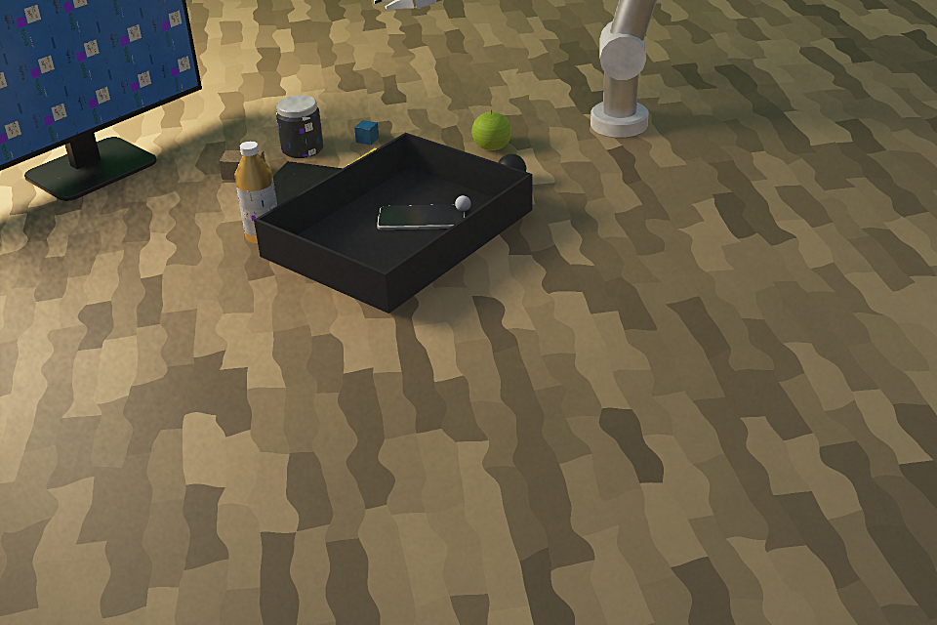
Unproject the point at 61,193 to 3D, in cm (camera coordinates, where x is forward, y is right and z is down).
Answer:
(215.1, -78.2, -22.8)

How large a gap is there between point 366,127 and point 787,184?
837mm

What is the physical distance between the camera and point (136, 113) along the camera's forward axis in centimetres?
227.4

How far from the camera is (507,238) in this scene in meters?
1.976

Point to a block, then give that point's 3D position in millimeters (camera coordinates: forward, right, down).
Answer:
[366,132], at (2279, -208, -367)

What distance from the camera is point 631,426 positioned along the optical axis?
155.8cm

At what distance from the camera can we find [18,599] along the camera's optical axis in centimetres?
134.5

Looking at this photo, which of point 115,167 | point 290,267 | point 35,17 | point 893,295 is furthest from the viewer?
point 115,167

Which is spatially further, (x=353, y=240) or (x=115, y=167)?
(x=115, y=167)

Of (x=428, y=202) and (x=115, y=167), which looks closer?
(x=428, y=202)

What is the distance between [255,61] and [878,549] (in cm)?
188.4

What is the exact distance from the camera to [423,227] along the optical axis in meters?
2.002

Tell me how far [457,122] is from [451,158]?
0.274 m

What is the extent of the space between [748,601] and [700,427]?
306mm

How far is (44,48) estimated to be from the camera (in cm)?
207.3

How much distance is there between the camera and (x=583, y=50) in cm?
265.7

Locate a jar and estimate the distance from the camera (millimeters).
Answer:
(299, 126), 2210 millimeters

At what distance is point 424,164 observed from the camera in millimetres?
2168

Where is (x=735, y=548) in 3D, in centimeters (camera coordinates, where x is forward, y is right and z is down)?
(136.9, 32.7, 28.8)
